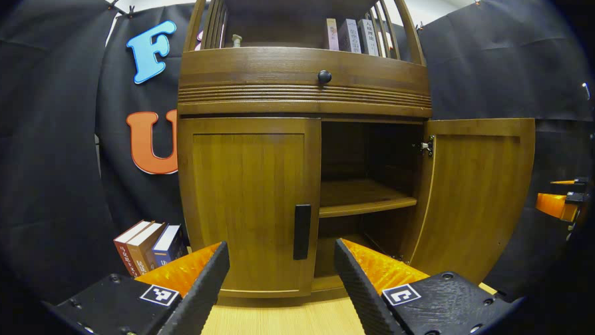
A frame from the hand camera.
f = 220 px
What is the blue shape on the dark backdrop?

It is a letter F.

ok so point 359,154 and point 430,238, which one is further away from the camera in this shot

point 359,154

How far do you reckon point 359,154 is from point 457,193 in mm?

about 441 mm

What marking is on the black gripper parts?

They carry black and white square markers.

With point 135,252 as zero, what's the depth of point 319,304 in mm?

about 165 mm

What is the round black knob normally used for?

Pulling open a drawer

Are the camera and the brown wooden shoe cabinet at 303,88 separated by more than 800 mm?

no

